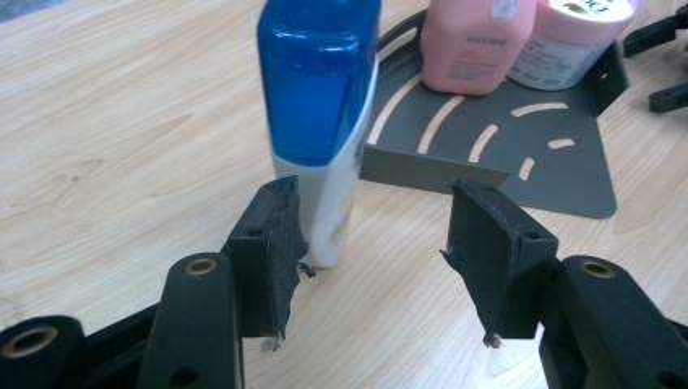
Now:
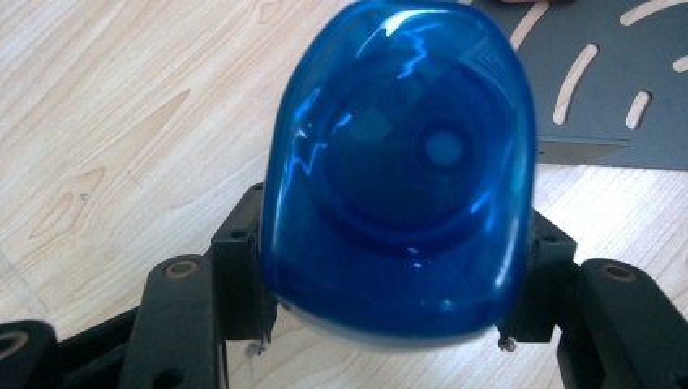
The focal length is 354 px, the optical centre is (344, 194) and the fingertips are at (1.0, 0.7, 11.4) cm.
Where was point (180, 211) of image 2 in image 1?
[158, 199]
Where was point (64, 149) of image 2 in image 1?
[71, 142]
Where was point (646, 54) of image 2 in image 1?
[531, 135]
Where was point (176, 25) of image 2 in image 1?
[193, 73]
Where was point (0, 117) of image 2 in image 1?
[25, 113]
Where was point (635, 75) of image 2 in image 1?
[524, 146]
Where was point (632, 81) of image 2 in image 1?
[522, 150]
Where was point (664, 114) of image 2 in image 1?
[545, 173]
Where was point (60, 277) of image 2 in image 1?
[28, 242]
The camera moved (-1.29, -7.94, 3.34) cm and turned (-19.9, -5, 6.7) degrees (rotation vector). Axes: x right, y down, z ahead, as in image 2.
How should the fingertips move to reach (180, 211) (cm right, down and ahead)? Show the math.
In image 1: (158, 199)
Lens distortion: small
Without the rotation = (158, 199) rotated by (19.9, 5, -6.7) degrees = (183, 95)
Parallax in y = 95 - 211 = -116 px
Pixels from centre = 95 - 194 = -99 px
Depth = (focal length * move down - pixels from centre * move ahead) / parallax = (354 * (-7.94) - (-99) * 3.34) / (-116) = (-2810.76 - (-330.66)) / (-116) = -2480.1 / (-116) = 21.4 cm
Right of the camera = (x - centre x) * depth / focal length = (180 - 344) * 21.4 / 354 = -9.9 cm
Down from the camera = (y - centre y) * depth / focal length = (211 - 194) * 21.4 / 354 = 1.0 cm
From the fingertips = (right, down, depth) - fingertips = (-9.9, 1.0, 21.4) - (1.0, 0.7, 11.4) = (-10.9, 0.3, 10.0) cm
Between the fingers? no
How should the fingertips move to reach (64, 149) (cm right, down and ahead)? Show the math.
In image 1: (71, 142)
Lens distortion: small
Without the rotation = (71, 142) rotated by (19.9, 5, -6.7) degrees = (82, 46)
Parallax in y = 46 - 149 = -103 px
Pixels from centre = 46 - 194 = -148 px
Depth = (focal length * move down - pixels from centre * move ahead) / parallax = (354 * (-7.94) - (-148) * 3.34) / (-103) = (-2810.76 - (-494.32)) / (-103) = -2316.44 / (-103) = 22.5 cm
Right of the camera ≈ -18.1 cm
Down from the camera ≈ -2.9 cm
From the fingertips = (right, down, depth) - fingertips = (-18.1, -2.9, 22.5) - (1.0, 0.7, 11.4) = (-19.1, -3.6, 11.1) cm
Between the fingers? no
